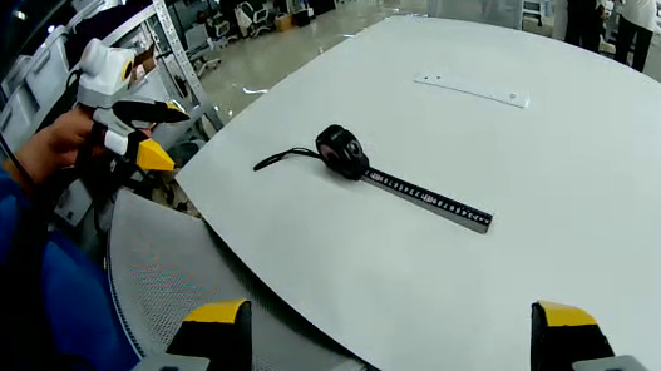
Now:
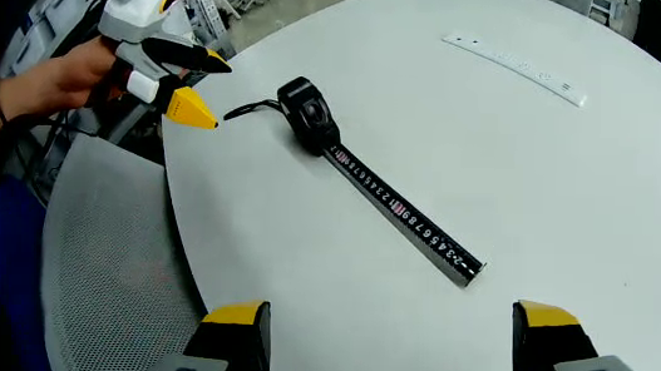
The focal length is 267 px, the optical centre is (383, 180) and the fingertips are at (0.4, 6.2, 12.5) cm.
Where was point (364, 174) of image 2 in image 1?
[397, 184]
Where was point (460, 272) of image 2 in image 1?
[480, 224]
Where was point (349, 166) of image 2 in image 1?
[383, 181]
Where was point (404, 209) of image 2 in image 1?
[432, 198]
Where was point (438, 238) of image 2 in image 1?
[460, 208]
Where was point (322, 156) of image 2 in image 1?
[360, 179]
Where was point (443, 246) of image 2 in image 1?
[464, 212]
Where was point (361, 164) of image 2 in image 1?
[393, 178]
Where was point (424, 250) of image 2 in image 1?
[453, 218]
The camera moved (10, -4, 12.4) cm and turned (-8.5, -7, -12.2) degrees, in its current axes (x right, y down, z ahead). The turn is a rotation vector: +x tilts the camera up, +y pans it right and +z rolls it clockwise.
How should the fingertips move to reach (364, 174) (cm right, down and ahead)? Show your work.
In image 1: (397, 184)
Lens distortion: small
With the camera's turn undone = (397, 184) rotated by (8.5, 7, 12.2) degrees = (433, 151)
Parallax in x = 433 - 364 = 69 px
Pixels from centre = 433 - 383 = 50 px
Depth = (focal length * move right - pixels from centre * move ahead) / parallax = (267 * 10 - 50 * 12.4) / 69 = (2670 - 620) / 69 = 2050 / 69 = 29.7 cm
Right of the camera = (x - centre x) * depth / focal length = (364 - 383) * 29.7 / 267 = -2.1 cm
Down from the camera = (y - centre y) * depth / focal length = (174 - 180) * 29.7 / 267 = -0.7 cm
From the fingertips = (right, down, depth) - fingertips = (-2.1, -0.7, 29.7) - (0.4, 6.2, 12.5) = (-2.5, -6.9, 17.2) cm
Would closing now pinch that exact spot? no
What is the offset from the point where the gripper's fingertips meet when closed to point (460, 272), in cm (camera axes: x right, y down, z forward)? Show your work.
In image 1: (480, 224)
Lens distortion: small
With the camera's turn undone = (480, 224) rotated by (8.5, 7, 12.2) degrees = (508, 209)
Parallax in y = 209 - 272 = -63 px
Pixels from centre = 209 - 180 = 29 px
Depth = (focal length * move down - pixels from centre * move ahead) / parallax = (267 * (-4) - 29 * 12.4) / (-63) = (-1068 - 359.6) / (-63) = -1427.6 / (-63) = 22.7 cm
Right of the camera ~ 7.1 cm
Down from the camera ~ 8.4 cm
From the fingertips = (right, down, depth) - fingertips = (7.1, 8.4, 22.7) - (0.4, 6.2, 12.5) = (6.7, 2.2, 10.2) cm
Would closing now pinch that exact spot? no
